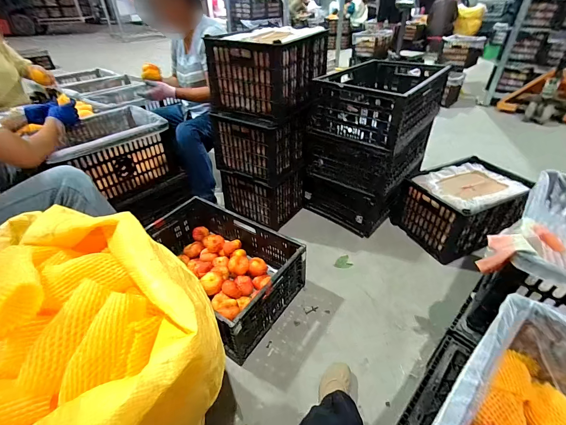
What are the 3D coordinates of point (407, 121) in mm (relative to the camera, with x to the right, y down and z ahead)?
(490, -360, 1144)

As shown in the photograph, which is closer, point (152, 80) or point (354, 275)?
point (354, 275)

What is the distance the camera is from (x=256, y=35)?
4.252ft

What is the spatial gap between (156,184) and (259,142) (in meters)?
0.63

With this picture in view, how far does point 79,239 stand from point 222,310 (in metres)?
0.61

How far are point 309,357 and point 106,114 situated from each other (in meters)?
1.57

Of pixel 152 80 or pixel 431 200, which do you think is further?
pixel 152 80

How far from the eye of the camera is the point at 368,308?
44.92 inches

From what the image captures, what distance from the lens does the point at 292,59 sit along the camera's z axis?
1.13 metres

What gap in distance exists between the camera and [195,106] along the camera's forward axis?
1682 millimetres

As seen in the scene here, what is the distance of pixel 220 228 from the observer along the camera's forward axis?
1.44m

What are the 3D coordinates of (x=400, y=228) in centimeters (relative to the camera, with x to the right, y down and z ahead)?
(59.6, 8.1, 146.9)

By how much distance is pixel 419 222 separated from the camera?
1368 millimetres

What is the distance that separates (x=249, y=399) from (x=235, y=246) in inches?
24.10

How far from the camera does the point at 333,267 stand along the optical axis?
4.312 feet

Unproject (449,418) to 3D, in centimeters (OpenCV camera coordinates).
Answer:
(23.1, 28.7, 40.3)

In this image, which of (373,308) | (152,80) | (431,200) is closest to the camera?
(373,308)

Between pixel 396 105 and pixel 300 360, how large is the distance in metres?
0.97

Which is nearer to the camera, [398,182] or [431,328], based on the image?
[431,328]

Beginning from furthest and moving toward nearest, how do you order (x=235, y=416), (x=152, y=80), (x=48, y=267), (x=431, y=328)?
(x=152, y=80)
(x=431, y=328)
(x=235, y=416)
(x=48, y=267)

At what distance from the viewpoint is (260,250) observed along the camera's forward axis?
129.9 cm

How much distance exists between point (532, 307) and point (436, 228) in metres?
0.81

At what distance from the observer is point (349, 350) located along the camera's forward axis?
1.00m
